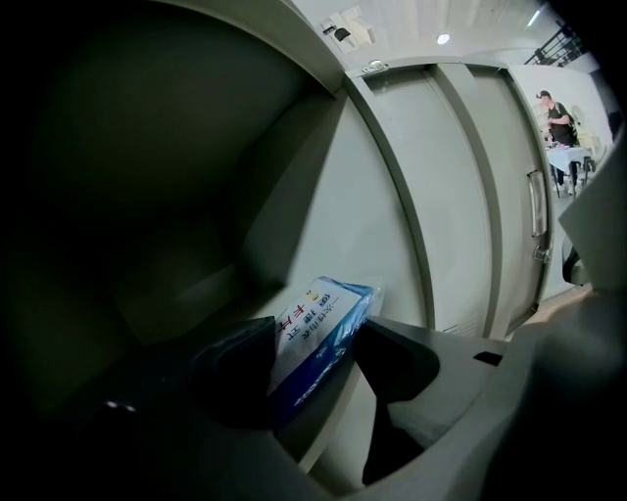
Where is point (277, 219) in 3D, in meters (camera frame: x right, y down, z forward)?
(-0.058, -0.047, 0.228)

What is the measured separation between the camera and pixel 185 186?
0.200 m

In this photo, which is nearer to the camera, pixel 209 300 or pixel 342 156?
pixel 342 156

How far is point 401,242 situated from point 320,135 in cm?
14.6

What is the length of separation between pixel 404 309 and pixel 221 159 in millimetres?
343

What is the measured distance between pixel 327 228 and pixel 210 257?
0.304m

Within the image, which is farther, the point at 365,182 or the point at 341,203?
the point at 341,203

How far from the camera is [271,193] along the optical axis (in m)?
0.213

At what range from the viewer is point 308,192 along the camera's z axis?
0.592ft

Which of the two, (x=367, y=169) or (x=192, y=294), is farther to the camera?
(x=192, y=294)

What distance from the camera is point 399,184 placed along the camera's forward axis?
12.1 cm

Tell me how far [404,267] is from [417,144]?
127mm

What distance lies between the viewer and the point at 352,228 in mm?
168

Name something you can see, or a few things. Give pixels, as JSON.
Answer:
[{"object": "blue-and-white packet", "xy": [318, 327]}]

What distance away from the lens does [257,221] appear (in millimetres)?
257

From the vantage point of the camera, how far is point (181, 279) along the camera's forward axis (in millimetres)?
260

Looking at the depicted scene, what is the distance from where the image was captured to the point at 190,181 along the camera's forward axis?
0.642 feet

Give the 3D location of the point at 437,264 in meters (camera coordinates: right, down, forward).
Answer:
(0.132, 0.016, 0.132)
